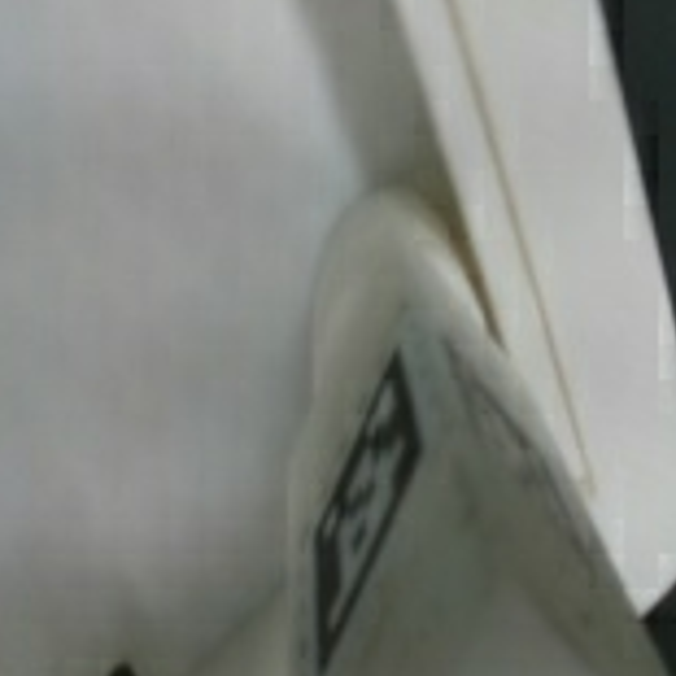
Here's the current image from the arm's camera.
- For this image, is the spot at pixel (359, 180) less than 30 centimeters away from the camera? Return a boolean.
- true
